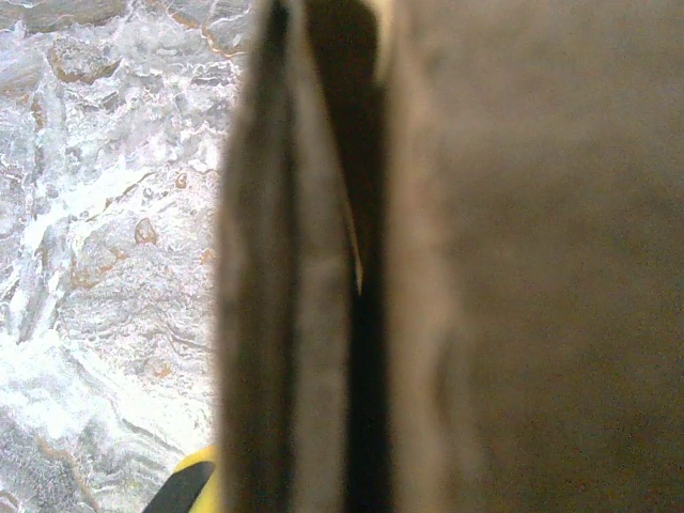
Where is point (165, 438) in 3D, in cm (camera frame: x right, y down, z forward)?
(-9.0, 9.0, 20.6)

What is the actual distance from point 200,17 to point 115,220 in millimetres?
128

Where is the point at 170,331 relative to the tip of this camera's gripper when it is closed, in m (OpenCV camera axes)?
(-0.092, 0.003, 0.122)

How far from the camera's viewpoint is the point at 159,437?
207mm

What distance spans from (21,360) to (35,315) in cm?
2.5

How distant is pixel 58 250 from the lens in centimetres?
23.6

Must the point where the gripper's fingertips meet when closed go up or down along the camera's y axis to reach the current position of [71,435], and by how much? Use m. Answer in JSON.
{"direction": "down", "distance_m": 0.058}

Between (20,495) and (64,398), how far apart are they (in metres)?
0.053

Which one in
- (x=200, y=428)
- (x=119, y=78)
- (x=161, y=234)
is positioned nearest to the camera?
(x=200, y=428)

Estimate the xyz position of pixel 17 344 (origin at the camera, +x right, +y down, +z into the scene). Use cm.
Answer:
(-18.4, 4.9, 23.2)

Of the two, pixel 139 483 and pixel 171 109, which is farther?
pixel 171 109

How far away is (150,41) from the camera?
24.8 centimetres

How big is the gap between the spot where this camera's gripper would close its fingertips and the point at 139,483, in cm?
17.1

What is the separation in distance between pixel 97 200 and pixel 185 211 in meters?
0.057

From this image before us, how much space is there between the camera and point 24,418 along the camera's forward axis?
0.732 ft

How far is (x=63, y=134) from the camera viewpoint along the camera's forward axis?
9.81 inches

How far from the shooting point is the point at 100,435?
0.213m

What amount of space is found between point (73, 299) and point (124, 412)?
0.069 meters

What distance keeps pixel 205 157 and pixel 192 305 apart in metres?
0.080

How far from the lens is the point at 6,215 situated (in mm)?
247

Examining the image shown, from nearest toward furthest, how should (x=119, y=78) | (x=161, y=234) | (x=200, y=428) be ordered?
1. (x=200, y=428)
2. (x=161, y=234)
3. (x=119, y=78)

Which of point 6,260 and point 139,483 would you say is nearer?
point 139,483

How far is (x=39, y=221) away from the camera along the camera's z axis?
0.242 meters

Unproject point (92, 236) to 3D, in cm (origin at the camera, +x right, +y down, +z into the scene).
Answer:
(-14.3, -1.1, 23.3)

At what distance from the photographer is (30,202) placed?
24.6 centimetres

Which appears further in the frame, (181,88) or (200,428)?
(181,88)
